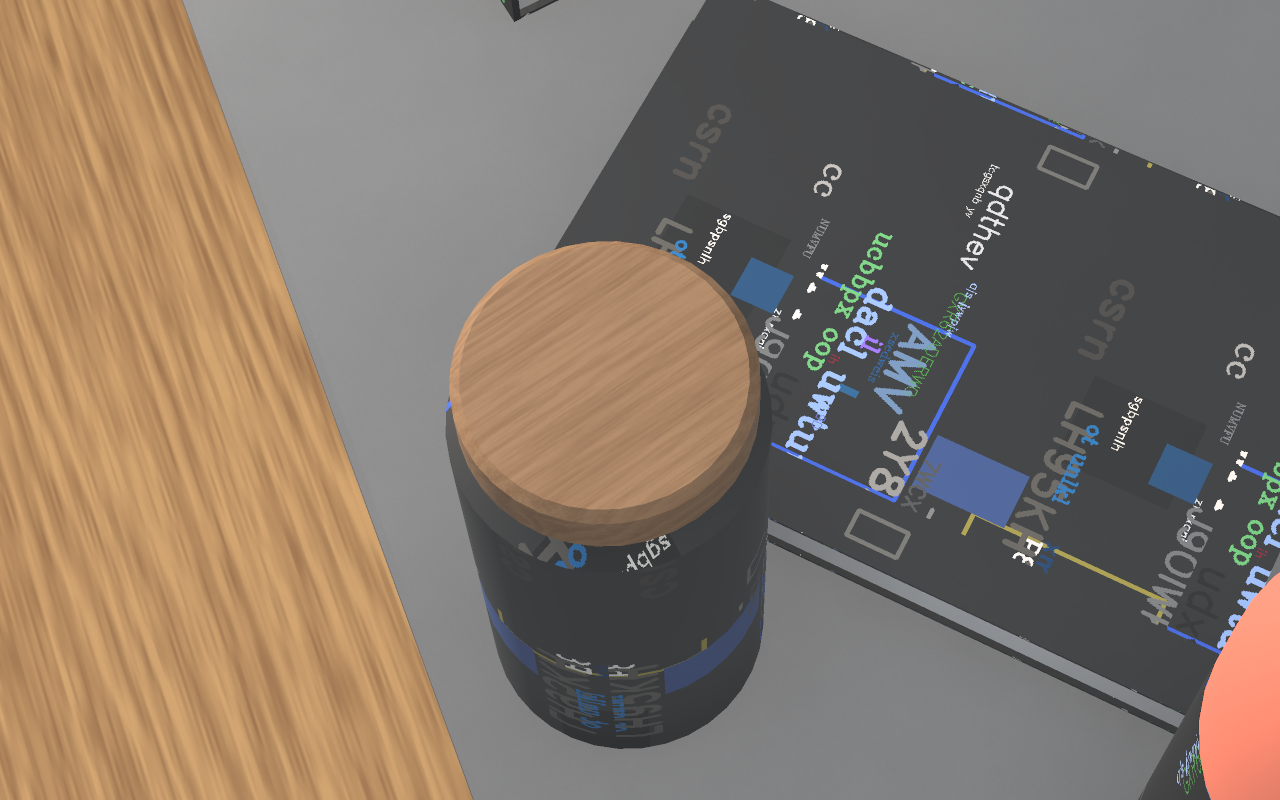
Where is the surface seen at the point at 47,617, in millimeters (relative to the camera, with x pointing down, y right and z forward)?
(137, -374, 1603)

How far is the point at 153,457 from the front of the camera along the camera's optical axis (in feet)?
5.400

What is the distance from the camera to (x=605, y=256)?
0.473 m

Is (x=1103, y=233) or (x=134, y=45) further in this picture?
(x=134, y=45)

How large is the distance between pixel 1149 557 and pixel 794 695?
0.284ft

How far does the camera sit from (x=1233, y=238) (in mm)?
610

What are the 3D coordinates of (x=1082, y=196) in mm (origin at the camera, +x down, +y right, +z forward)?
(-49, 107, 616)

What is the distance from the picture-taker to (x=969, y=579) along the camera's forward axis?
0.576m

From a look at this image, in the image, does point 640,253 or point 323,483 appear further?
point 323,483

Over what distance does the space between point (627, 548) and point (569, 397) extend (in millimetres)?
30

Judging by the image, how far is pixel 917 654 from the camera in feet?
1.921

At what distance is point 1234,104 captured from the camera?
0.643 m

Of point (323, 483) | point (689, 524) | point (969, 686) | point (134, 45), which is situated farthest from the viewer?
point (134, 45)

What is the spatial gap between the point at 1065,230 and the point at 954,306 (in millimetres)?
34

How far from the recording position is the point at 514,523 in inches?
18.50

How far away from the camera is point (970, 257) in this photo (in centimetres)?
61.0

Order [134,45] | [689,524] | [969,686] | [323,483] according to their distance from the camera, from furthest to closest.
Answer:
1. [134,45]
2. [323,483]
3. [969,686]
4. [689,524]

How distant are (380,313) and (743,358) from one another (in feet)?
0.599

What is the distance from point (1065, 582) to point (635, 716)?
0.342ft

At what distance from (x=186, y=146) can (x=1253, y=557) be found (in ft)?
4.152

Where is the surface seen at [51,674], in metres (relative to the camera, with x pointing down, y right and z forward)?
(0.171, -0.367, 1.587)

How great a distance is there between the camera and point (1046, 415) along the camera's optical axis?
0.592 metres
